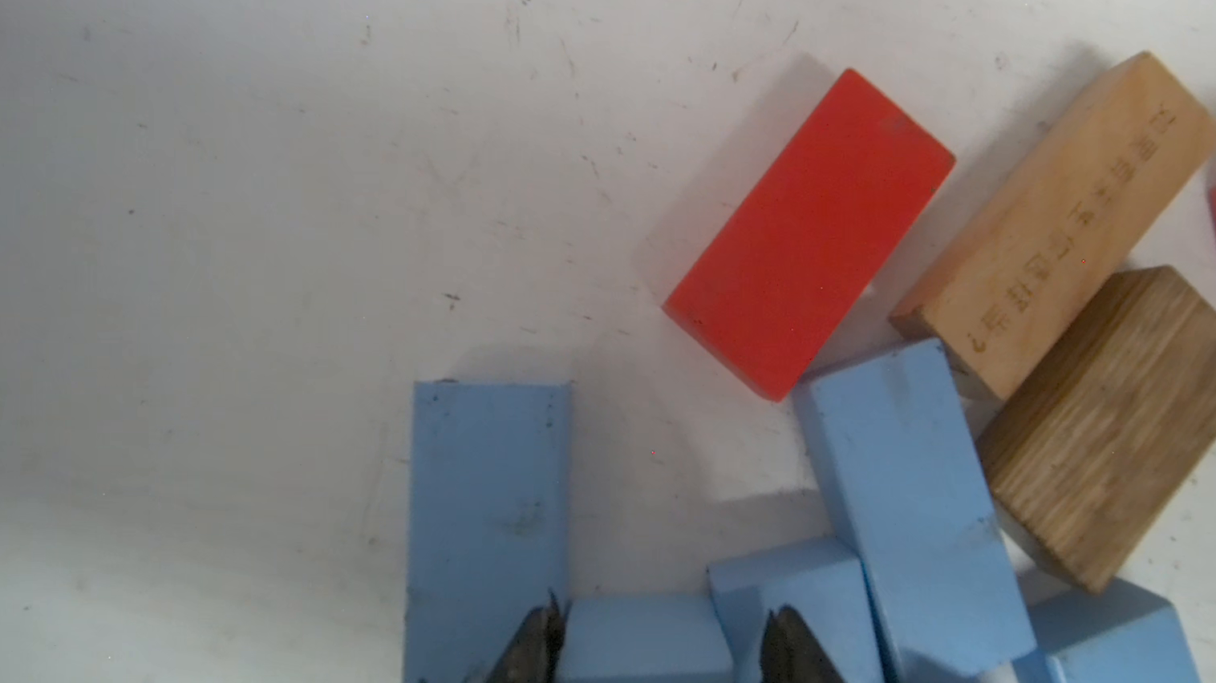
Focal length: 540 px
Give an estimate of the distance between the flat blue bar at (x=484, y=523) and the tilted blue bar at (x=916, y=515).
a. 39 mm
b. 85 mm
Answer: b
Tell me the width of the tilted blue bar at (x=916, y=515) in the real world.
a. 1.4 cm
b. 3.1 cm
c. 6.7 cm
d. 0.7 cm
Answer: b
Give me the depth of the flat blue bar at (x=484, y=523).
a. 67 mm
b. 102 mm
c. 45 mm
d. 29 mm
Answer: b
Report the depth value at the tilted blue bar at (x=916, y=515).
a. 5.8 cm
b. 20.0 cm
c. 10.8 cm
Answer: c
